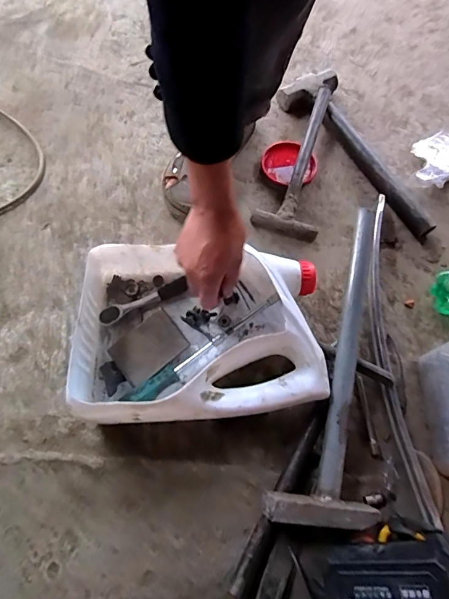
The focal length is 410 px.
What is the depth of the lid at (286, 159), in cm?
70.0
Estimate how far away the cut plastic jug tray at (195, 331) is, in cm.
51.9
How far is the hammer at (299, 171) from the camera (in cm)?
70.1
